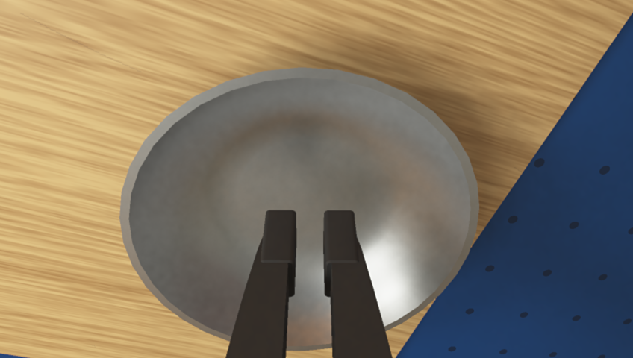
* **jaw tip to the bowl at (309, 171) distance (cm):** 2.9
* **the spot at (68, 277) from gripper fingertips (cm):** 12.1
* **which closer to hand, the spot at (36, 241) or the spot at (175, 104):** spot at (175, 104)
